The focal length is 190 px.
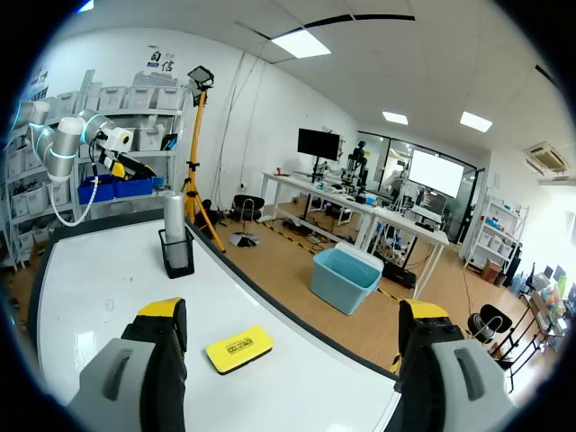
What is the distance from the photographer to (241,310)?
35.0cm

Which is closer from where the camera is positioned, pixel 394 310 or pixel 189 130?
pixel 394 310

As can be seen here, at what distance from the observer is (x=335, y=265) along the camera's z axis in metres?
1.715

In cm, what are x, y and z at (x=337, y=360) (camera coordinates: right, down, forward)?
(8.0, 25.3, 26.7)

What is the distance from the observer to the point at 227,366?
0.672 feet

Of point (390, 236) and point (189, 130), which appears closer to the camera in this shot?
point (189, 130)

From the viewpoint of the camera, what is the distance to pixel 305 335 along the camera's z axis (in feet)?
1.046

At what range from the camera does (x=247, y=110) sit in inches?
100.44

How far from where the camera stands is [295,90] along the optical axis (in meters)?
3.064

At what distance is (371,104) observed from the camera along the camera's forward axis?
3.473 metres

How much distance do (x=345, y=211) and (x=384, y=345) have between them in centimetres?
277.9

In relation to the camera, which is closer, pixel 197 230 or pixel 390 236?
pixel 197 230

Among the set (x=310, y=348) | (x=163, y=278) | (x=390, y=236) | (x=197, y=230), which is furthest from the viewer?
(x=390, y=236)

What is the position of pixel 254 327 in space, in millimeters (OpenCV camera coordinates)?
(-66, 184, 286)

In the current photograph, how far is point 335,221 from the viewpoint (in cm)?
352.1

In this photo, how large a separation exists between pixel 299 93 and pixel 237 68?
145.5cm

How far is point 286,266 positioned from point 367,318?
3.072 ft

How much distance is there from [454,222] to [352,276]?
4623 mm

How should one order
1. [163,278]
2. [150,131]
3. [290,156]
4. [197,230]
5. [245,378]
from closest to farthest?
[245,378] < [163,278] < [197,230] < [150,131] < [290,156]

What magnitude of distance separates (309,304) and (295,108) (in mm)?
3397

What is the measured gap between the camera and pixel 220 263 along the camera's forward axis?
1.579 feet

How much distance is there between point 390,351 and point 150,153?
2614 mm

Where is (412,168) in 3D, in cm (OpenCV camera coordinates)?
(129.2, -55.6, 169.8)
